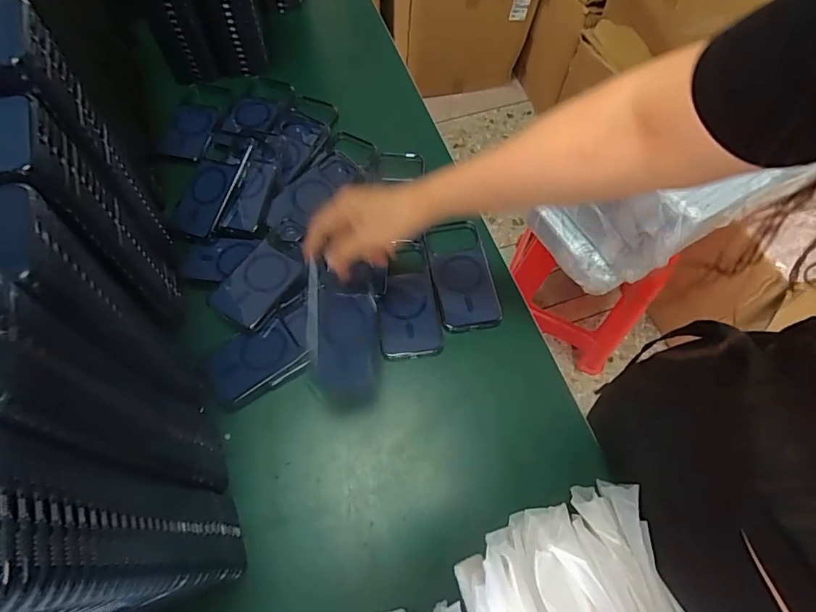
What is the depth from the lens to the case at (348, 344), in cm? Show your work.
Edge pixels: (326, 268), (338, 410)
True size parallel to the image plane ≈ 16.5 cm
Apparent size = √((338 − 326)² + (410 − 268)²) = 143 px
Focal length ≈ 460 px
Depth = focal length × true size / apparent size = 460 × 16.5 / 143 = 53.1 cm
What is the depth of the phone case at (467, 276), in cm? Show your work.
Edge pixels: (450, 223), (475, 329)
True size parallel to the image plane ≈ 13.6 cm
Apparent size = √((475 − 450)² + (329 − 223)²) = 109 px
Depth = focal length × true size / apparent size = 460 × 13.6 / 109 = 57.4 cm
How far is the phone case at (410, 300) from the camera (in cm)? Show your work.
Edge pixels: (402, 243), (415, 357)
True size parallel to the image plane ≈ 14.0 cm
Apparent size = √((415 − 402)² + (357 − 243)²) = 115 px
Depth = focal length × true size / apparent size = 460 × 14.0 / 115 = 56.0 cm
